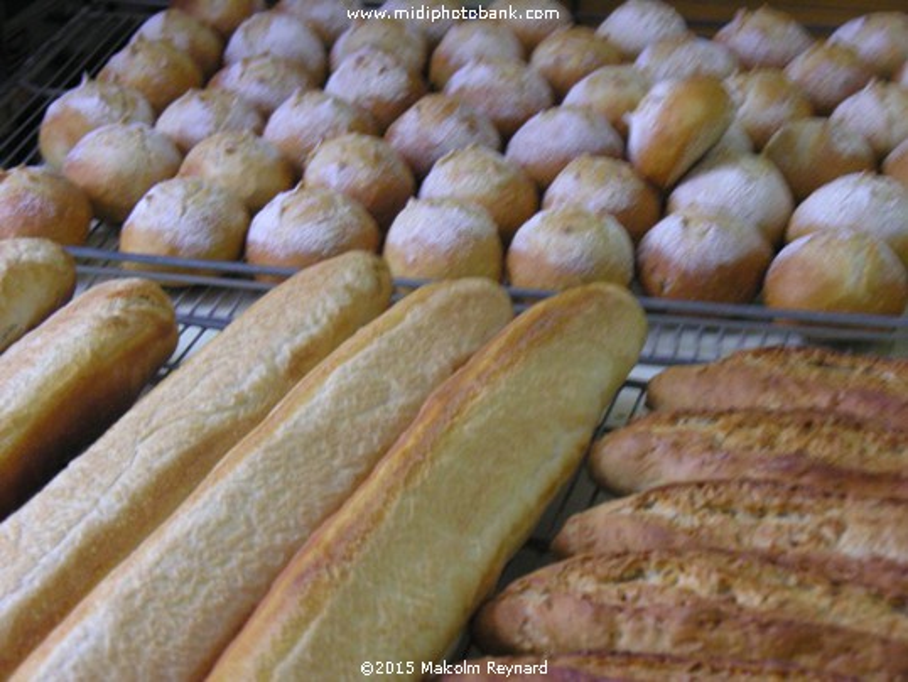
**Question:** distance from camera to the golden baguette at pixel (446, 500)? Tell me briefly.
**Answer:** The camera is 95.0 cm from the golden baguette at pixel (446, 500).

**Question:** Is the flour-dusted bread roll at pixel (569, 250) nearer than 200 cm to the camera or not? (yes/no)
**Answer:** yes

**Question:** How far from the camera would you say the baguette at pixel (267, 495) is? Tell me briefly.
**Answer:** Its depth is about 95.0 cm.

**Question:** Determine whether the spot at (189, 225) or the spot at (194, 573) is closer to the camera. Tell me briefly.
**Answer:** the spot at (194, 573)

